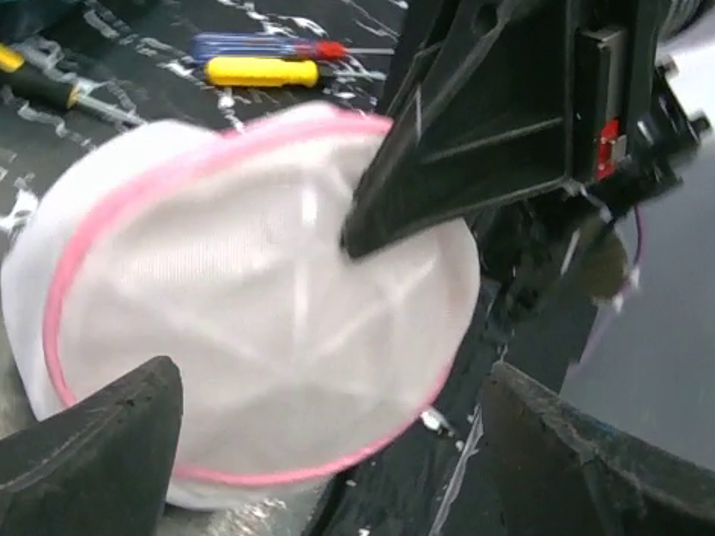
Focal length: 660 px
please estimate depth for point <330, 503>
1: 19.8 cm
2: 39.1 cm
2: 39.1 cm

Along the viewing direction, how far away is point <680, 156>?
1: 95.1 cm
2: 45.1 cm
2: 45.1 cm

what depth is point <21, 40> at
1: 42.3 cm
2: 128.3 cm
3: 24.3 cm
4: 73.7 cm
1: 42.3 cm

